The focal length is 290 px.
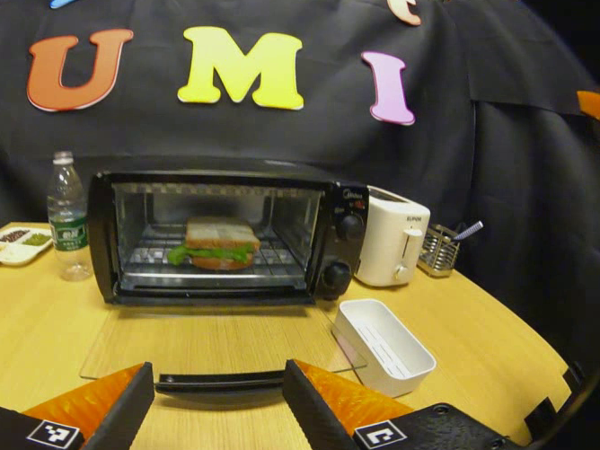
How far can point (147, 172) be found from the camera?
0.25 metres

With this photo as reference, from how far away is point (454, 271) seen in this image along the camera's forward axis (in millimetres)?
580

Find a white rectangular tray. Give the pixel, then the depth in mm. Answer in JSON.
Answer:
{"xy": [383, 347], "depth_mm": 305}

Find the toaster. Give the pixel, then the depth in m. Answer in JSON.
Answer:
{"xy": [390, 236], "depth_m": 0.426}

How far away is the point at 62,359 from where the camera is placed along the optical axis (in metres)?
0.18

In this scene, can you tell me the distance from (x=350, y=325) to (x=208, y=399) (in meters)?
0.17

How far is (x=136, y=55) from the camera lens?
1.722ft

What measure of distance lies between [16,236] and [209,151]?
498mm

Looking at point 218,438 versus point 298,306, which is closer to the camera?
point 218,438

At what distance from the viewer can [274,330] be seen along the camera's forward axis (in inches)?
12.46

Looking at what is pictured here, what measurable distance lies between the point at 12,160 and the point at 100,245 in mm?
592

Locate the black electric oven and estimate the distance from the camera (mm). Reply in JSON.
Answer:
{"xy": [226, 226], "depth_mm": 399}

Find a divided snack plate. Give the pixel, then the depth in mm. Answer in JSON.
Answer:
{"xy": [13, 244], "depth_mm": 330}

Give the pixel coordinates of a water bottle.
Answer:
(67,214)

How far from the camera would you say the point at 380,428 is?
0.07 meters

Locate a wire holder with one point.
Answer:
(443, 249)

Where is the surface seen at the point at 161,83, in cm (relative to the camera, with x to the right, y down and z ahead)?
(-31.2, -40.9, 57.1)

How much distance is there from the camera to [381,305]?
0.34 metres

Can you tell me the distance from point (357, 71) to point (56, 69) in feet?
2.75

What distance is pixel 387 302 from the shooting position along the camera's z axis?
0.42 metres

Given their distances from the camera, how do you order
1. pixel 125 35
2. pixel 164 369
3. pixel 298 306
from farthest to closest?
pixel 125 35 → pixel 298 306 → pixel 164 369

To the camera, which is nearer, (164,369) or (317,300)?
(164,369)

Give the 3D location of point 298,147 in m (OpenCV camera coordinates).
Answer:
(0.004, -0.227, 0.725)
